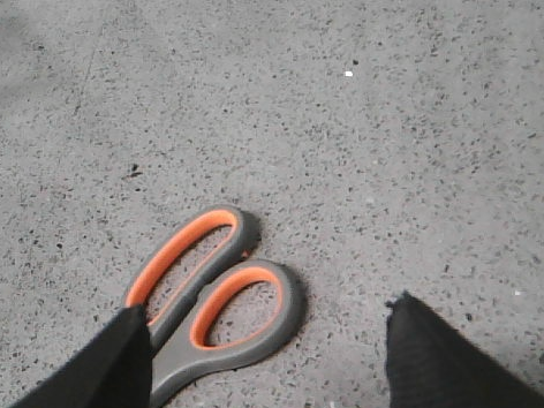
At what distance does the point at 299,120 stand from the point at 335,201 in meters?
0.057

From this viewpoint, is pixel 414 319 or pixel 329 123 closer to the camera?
pixel 414 319

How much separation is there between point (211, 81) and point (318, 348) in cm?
18.1

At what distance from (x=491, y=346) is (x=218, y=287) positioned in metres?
0.109

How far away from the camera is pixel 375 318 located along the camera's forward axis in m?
0.221

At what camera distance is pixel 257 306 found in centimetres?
24.2

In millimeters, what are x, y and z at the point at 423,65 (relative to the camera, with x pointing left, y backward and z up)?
(-77, -285, 70)

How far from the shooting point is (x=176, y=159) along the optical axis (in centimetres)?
30.8

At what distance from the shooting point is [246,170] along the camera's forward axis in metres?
0.287

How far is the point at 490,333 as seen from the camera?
8.01 inches

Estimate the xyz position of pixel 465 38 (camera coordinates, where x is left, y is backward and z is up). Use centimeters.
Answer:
(-9.8, -28.5, 8.4)

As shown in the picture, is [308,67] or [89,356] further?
[308,67]

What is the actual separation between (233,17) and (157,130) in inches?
3.75

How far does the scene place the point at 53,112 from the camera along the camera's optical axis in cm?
37.3

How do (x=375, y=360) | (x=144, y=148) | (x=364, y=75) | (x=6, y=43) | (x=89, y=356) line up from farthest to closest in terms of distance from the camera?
1. (x=6, y=43)
2. (x=144, y=148)
3. (x=364, y=75)
4. (x=375, y=360)
5. (x=89, y=356)

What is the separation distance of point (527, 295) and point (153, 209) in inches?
7.09

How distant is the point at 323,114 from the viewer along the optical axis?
11.40 inches

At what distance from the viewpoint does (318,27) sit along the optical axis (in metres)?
0.329

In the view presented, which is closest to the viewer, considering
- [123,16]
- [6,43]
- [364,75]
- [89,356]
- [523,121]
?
[89,356]

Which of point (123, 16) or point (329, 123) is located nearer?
point (329, 123)

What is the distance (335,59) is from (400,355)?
230 millimetres

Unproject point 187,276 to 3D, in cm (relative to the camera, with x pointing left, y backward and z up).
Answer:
(3.9, -26.4, -3.4)

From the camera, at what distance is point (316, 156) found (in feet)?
0.907
